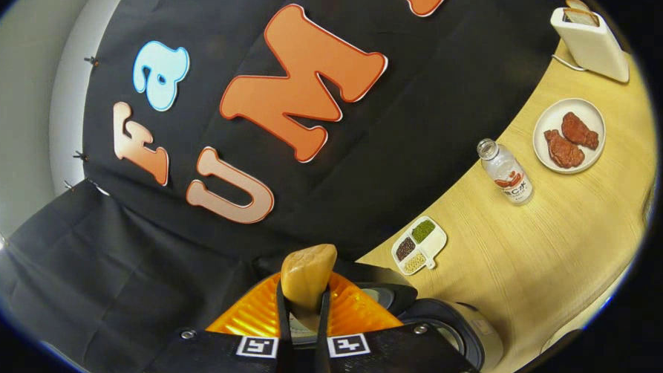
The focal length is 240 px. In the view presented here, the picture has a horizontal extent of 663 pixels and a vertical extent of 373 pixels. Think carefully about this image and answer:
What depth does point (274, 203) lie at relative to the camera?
751mm

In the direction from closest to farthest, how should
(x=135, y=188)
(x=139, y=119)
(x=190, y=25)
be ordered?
(x=190, y=25), (x=139, y=119), (x=135, y=188)

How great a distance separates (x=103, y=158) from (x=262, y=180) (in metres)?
0.81

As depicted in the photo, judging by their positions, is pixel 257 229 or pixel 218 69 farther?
pixel 257 229

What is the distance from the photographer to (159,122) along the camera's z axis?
586 millimetres

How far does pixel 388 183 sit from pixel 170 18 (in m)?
0.85

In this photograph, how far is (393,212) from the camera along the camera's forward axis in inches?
29.50

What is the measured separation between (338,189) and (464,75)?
509mm

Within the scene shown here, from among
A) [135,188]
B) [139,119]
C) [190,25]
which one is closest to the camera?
[190,25]

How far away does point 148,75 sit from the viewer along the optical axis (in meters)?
0.49

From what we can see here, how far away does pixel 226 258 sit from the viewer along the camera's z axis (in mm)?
912

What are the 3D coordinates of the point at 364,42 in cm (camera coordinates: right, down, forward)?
(8.8, -36.6, 44.5)

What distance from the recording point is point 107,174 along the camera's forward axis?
743 millimetres

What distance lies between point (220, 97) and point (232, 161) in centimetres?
22.0

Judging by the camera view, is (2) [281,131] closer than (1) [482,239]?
No

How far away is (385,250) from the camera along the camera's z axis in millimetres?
756

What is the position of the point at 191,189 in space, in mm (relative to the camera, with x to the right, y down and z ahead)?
(-496, 21, 744)

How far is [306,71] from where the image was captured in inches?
19.58

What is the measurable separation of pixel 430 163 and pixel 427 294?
396 millimetres

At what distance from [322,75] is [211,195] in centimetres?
58.2

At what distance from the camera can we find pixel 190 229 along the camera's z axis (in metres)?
0.86

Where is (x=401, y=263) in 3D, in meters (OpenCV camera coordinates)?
(0.198, 0.245, 0.614)
